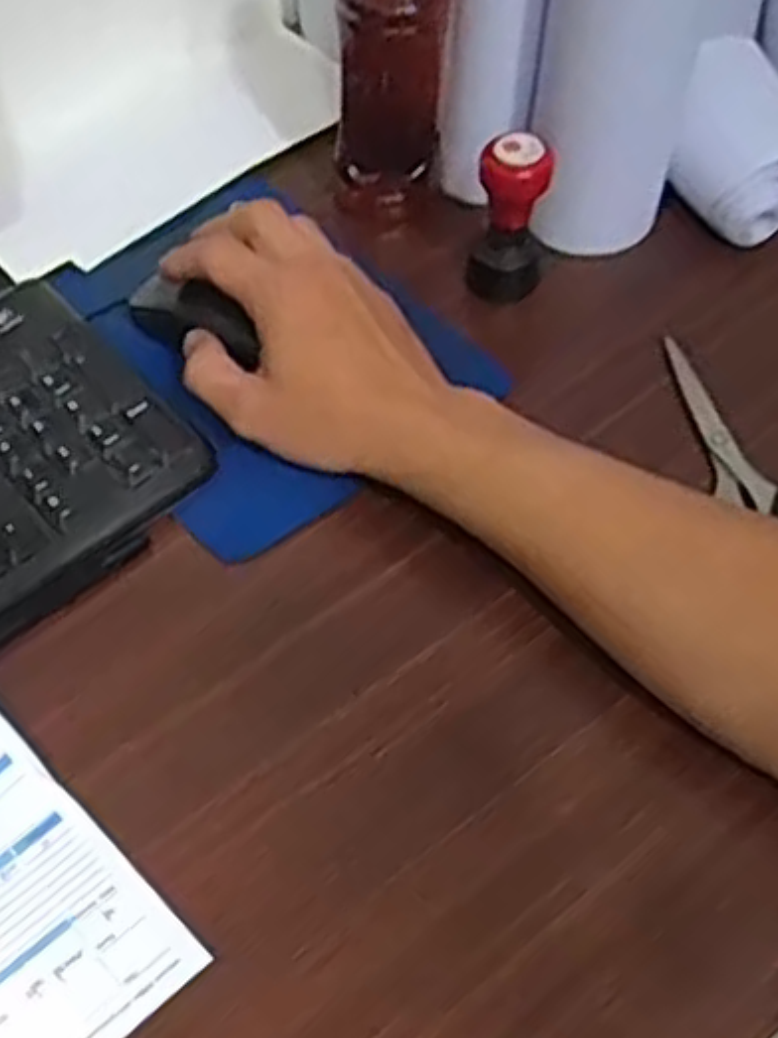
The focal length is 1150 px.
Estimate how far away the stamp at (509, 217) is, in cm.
56.5
